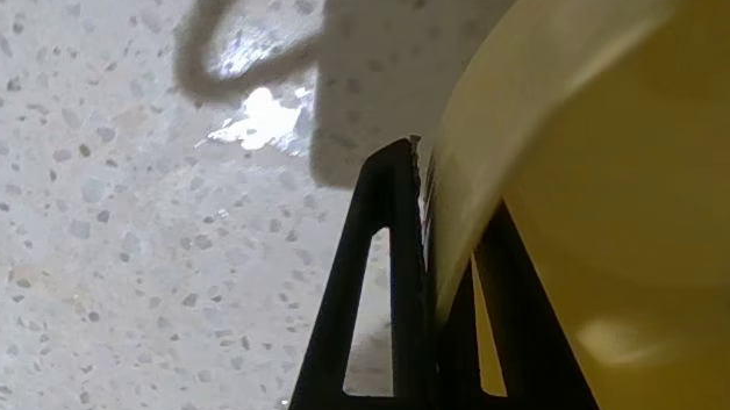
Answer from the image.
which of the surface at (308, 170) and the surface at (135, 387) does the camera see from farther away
The surface at (135, 387)
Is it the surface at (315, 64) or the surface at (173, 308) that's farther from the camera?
The surface at (173, 308)
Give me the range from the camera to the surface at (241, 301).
0.183 metres
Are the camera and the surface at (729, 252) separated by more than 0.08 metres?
Yes
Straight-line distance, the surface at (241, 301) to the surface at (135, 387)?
0.041 metres
